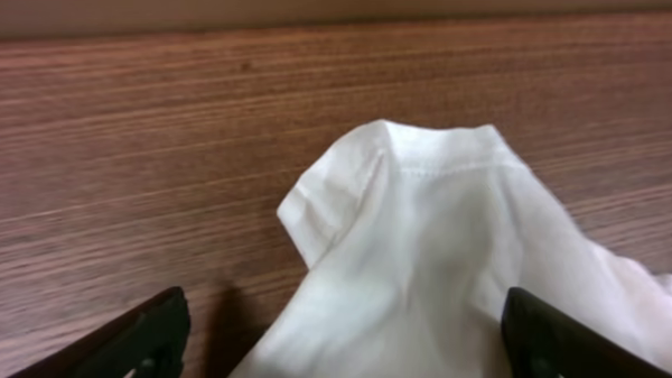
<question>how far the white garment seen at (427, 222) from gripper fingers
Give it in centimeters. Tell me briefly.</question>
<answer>Right now, the white garment seen at (427, 222) is 4.8 cm from the gripper tips.</answer>
